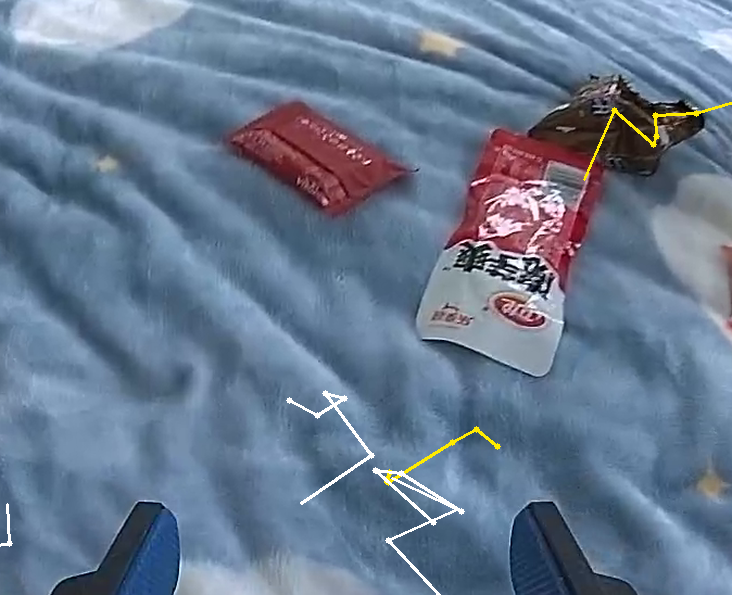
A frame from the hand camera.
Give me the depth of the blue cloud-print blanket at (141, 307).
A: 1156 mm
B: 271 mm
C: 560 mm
B

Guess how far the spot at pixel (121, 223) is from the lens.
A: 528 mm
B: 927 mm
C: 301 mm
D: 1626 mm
C

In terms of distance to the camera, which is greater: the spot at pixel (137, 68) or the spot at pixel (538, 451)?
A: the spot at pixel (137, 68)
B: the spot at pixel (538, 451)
A

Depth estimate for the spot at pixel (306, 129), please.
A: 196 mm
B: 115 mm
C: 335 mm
C

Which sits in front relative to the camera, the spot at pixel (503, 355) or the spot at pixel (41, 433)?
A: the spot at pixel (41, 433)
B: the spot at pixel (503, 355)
A

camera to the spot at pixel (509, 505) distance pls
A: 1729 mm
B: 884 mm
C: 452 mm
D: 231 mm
D

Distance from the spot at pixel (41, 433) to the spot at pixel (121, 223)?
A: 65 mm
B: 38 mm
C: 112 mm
C

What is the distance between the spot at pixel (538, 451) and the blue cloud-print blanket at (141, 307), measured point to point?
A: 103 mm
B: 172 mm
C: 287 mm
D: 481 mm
B

